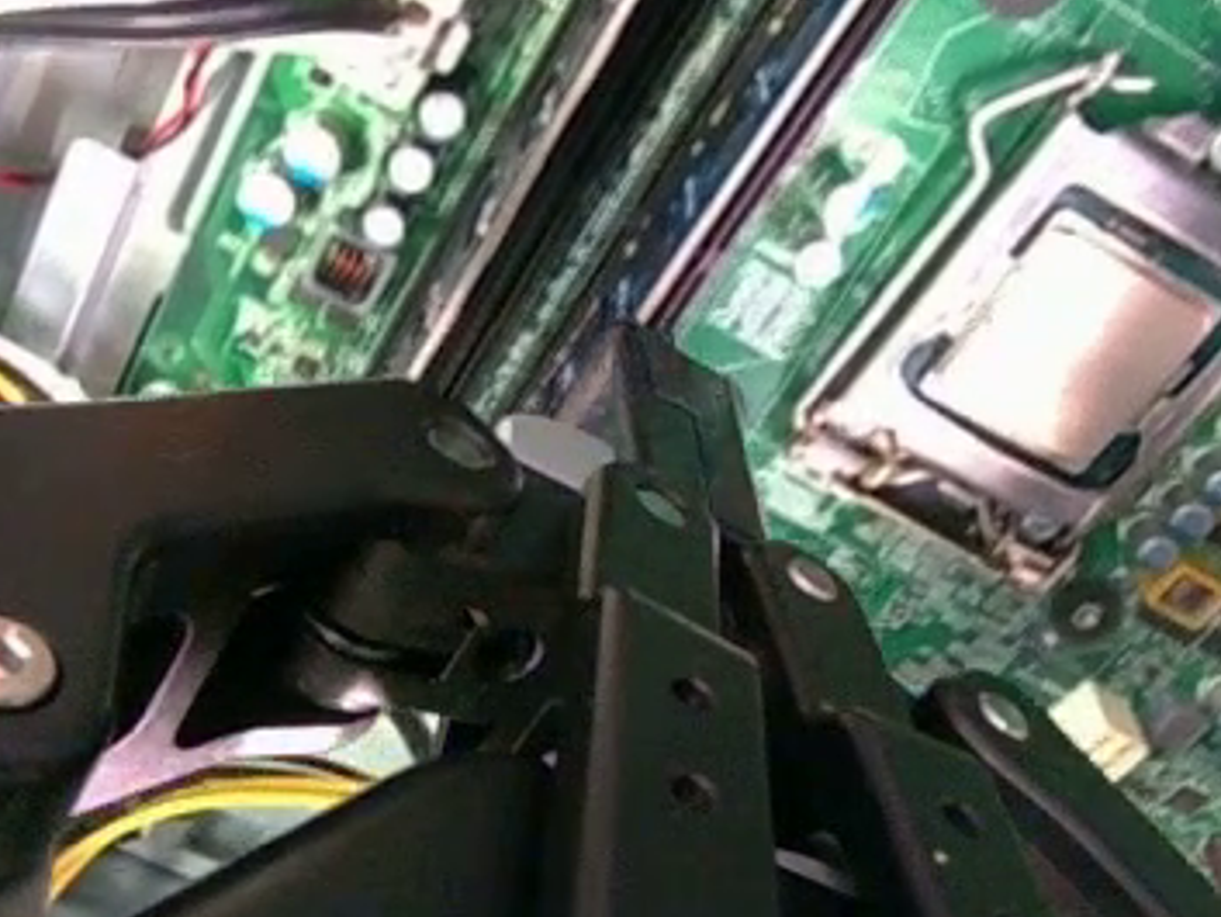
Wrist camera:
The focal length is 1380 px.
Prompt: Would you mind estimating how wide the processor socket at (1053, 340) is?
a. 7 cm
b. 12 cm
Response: a.

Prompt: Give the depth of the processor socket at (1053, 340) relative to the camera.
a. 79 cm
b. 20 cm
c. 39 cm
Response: b.

